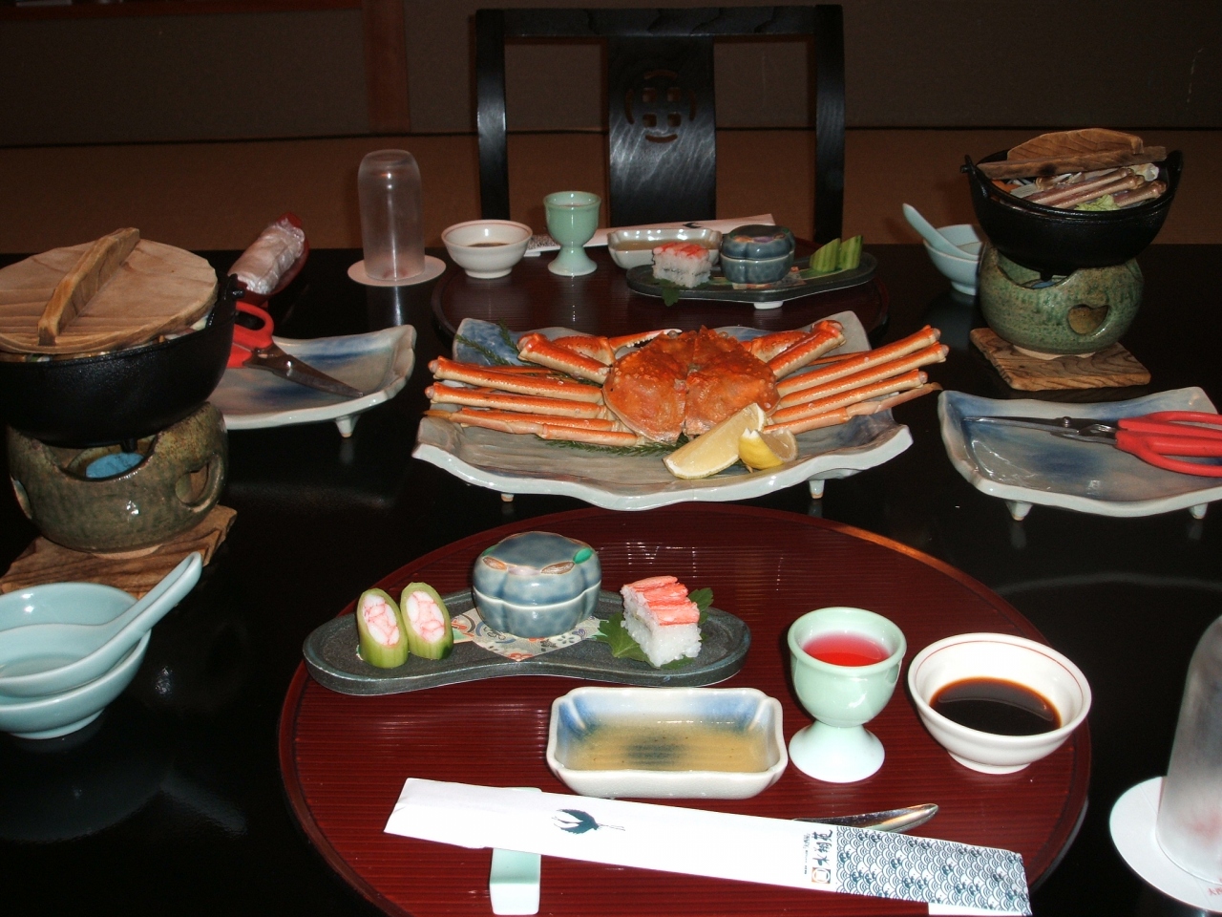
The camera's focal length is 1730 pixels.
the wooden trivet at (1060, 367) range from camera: 123.4 centimeters
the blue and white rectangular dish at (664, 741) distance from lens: 86.1 centimeters
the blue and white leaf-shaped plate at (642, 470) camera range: 109.6 centimeters
